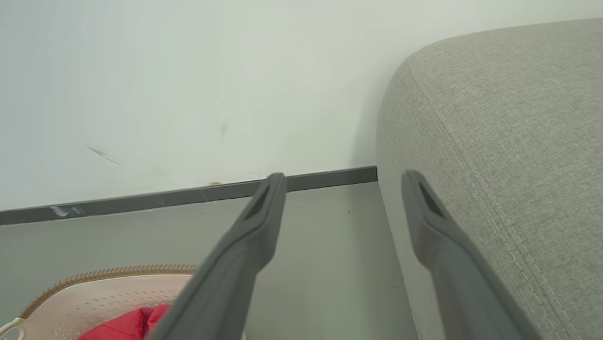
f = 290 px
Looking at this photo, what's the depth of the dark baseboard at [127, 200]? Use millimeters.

Approximately 688 millimeters.

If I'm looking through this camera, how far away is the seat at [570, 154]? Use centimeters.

About 16.5 centimeters from the camera.

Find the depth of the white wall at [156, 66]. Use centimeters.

That's 46.8 centimeters.

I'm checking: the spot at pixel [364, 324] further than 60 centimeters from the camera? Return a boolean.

false

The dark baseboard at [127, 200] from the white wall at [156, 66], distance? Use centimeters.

I'd say 36.2 centimeters.

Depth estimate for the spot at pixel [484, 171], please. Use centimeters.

19.1 centimeters, roughly.

